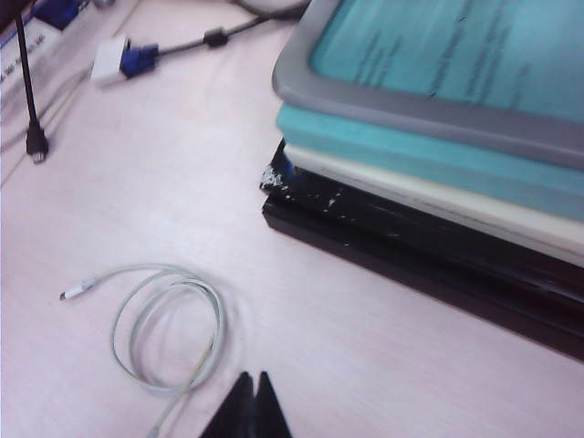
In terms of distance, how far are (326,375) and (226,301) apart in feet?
0.307

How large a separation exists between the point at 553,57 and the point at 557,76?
0.040 ft

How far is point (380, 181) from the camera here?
0.246 m

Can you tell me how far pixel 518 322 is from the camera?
0.785 ft

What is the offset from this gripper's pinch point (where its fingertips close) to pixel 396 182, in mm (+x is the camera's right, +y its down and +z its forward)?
(66, -58, 144)

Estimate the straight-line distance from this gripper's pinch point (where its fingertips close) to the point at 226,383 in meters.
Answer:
0.213

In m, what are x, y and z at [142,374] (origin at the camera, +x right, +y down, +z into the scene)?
(-0.115, 0.117, 0.312)

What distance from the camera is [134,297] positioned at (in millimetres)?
342

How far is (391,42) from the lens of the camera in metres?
0.248

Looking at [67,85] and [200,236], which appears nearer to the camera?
[200,236]

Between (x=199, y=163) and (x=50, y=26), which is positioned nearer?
(x=199, y=163)

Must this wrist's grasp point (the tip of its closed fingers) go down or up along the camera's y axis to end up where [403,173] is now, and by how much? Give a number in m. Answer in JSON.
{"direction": "up", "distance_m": 0.062}

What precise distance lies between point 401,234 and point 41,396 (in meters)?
0.306

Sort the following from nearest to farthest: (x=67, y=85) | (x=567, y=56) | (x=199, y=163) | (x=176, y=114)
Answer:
1. (x=567, y=56)
2. (x=199, y=163)
3. (x=176, y=114)
4. (x=67, y=85)

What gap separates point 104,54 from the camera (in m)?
0.477

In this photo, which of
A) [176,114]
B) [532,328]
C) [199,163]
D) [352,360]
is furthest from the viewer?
[176,114]

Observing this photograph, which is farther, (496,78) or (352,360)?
(352,360)

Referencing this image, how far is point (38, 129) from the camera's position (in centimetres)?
45.3

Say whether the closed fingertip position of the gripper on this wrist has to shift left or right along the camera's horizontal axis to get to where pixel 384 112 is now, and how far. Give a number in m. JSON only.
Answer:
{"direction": "right", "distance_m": 0.056}

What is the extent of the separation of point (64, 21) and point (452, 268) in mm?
546

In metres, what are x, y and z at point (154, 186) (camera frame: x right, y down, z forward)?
(-0.133, -0.029, 0.388)

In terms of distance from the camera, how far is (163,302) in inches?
13.06

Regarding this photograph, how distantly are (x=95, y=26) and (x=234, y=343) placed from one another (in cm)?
46.2

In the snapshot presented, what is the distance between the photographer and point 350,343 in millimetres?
277

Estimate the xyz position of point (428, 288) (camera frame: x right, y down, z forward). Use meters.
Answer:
(0.084, 0.046, 0.266)

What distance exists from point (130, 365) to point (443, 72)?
11.66 inches

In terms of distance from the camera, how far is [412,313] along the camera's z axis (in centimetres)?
27.3
